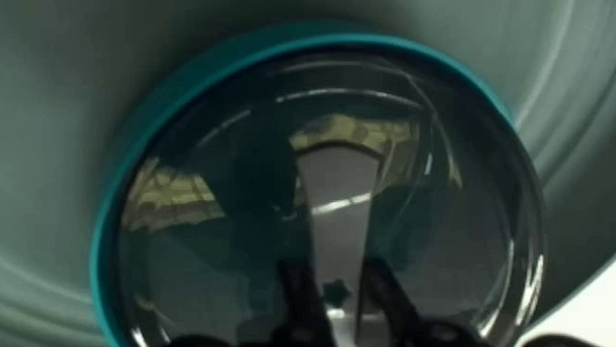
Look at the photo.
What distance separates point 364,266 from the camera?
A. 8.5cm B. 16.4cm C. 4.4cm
B

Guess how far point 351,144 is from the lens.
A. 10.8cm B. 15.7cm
B

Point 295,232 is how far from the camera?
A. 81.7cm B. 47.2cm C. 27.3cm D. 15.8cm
D

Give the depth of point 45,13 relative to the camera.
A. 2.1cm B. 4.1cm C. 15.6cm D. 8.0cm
C

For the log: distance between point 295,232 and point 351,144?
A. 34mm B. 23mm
B

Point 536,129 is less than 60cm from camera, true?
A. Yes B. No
A

